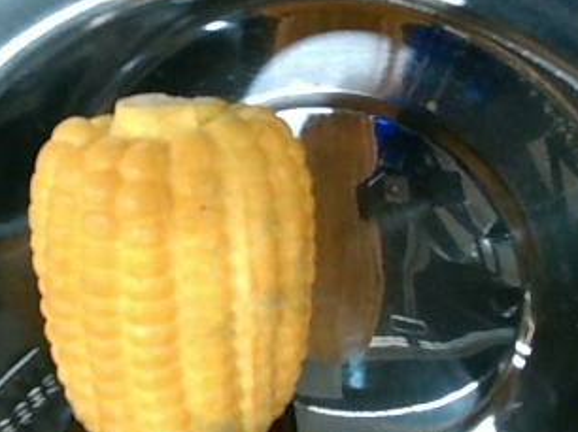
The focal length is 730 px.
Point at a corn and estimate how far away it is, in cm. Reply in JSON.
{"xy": [170, 274], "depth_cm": 11.2}
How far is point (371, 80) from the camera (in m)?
0.223
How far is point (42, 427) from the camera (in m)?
0.213
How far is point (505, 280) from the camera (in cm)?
23.8
